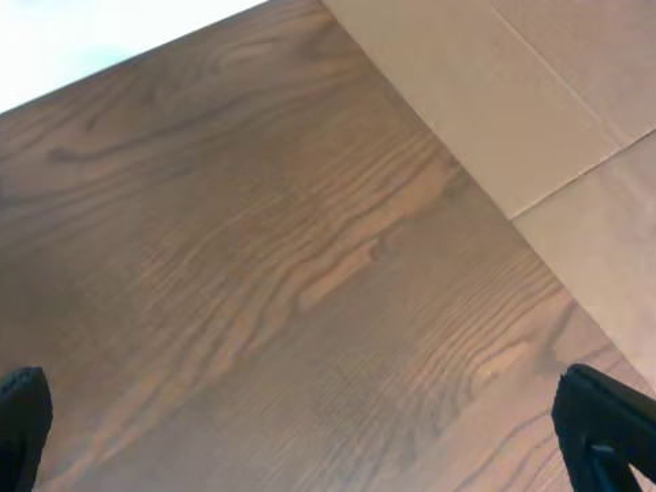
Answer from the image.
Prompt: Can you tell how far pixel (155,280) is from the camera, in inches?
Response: Roughly 17.0 in

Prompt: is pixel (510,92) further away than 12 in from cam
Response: Yes

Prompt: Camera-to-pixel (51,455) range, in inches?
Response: Roughly 14.4 in

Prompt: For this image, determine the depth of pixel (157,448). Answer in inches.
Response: Roughly 15.2 in

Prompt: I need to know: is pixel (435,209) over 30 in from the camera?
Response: No

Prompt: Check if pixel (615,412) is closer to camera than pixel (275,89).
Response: Yes

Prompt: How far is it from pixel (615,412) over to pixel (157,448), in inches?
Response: Roughly 15.7 in

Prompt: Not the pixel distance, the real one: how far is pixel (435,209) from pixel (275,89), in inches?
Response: Roughly 9.4 in

